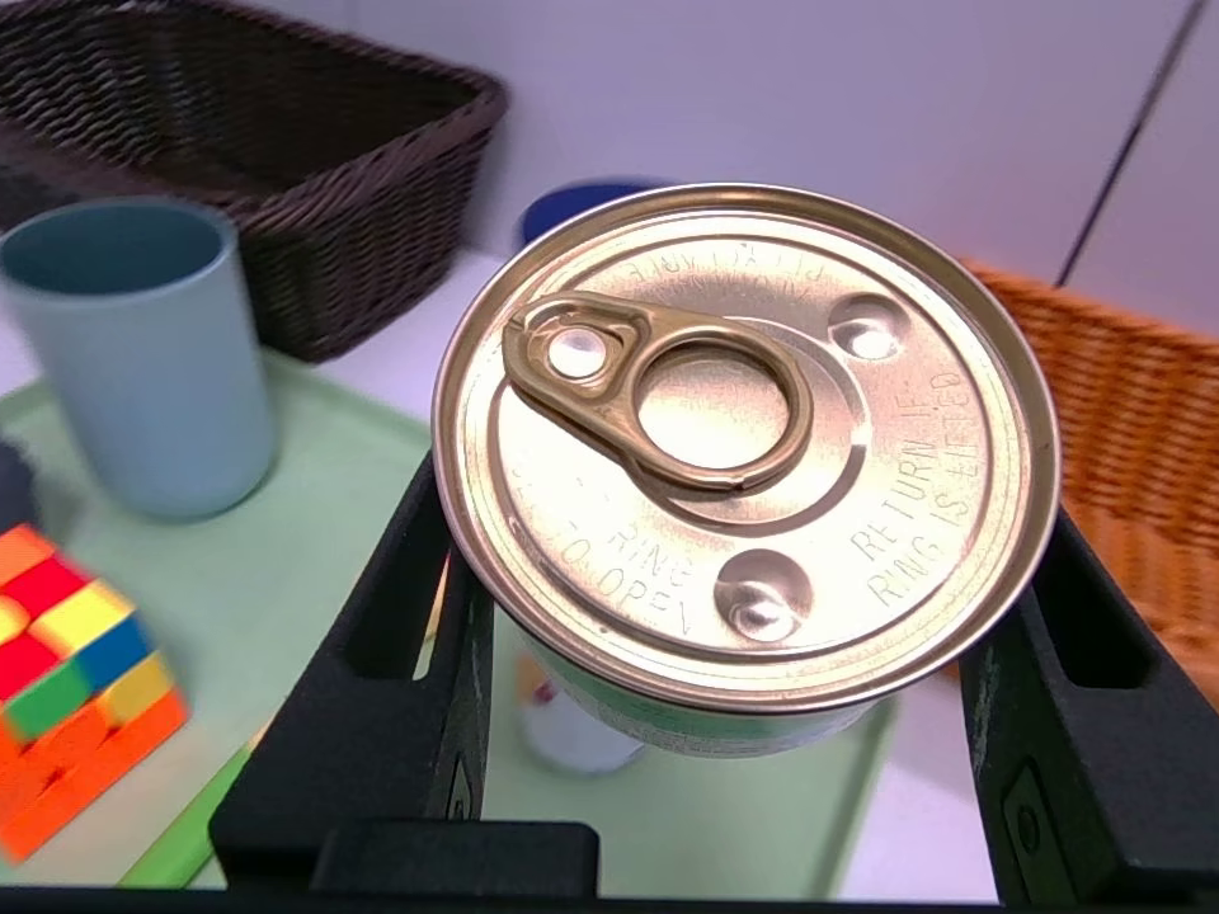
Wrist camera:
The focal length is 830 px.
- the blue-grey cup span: 11.8cm
